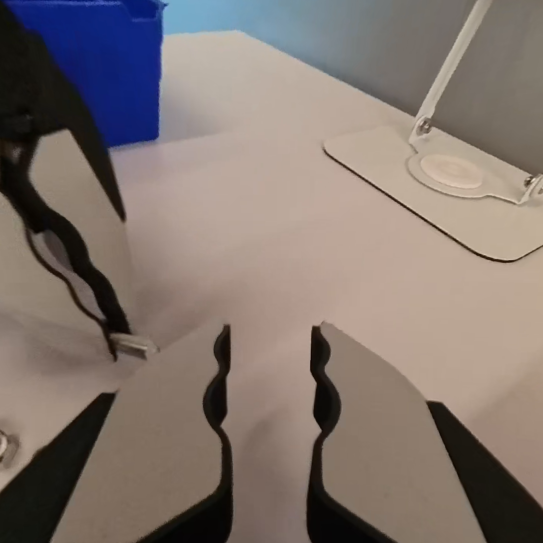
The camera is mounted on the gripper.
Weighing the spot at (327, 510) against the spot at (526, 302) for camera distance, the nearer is the spot at (327, 510).
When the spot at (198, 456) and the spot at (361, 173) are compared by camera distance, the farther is the spot at (361, 173).
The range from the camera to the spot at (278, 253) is 0.30m.
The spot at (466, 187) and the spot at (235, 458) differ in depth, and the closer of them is the spot at (235, 458).
